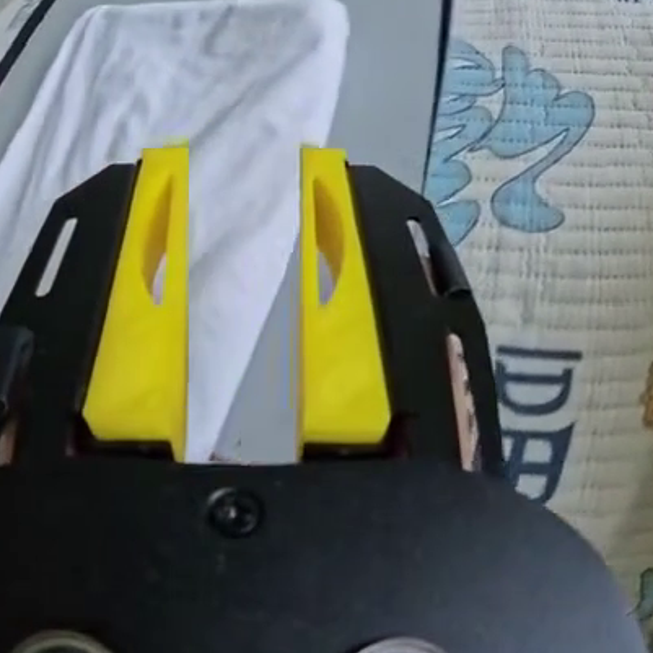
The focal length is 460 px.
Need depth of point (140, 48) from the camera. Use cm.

About 38.4 cm

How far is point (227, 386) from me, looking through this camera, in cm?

About 33.9 cm

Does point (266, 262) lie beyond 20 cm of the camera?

Yes

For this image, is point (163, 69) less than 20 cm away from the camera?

No

